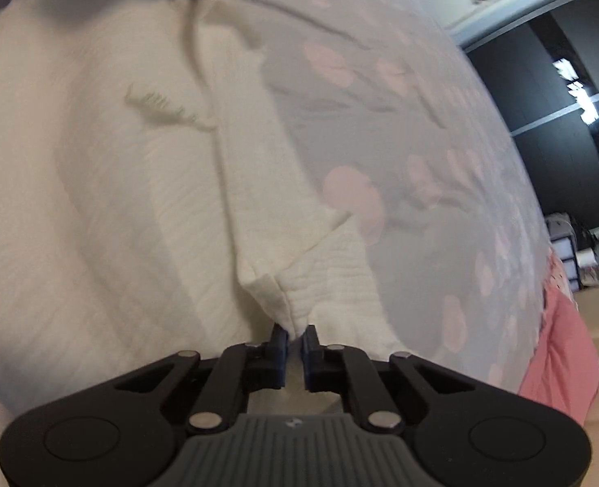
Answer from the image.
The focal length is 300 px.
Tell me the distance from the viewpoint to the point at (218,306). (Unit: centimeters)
It's 15.0 centimeters away.

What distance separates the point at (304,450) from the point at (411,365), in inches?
Around 1.8 inches.

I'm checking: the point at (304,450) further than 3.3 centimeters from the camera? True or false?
True

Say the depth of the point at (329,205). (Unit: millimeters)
It's 230 millimeters away.

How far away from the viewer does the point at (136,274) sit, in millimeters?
That's 136 millimeters.

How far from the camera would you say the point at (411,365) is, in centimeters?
Maybe 7.9 centimeters.

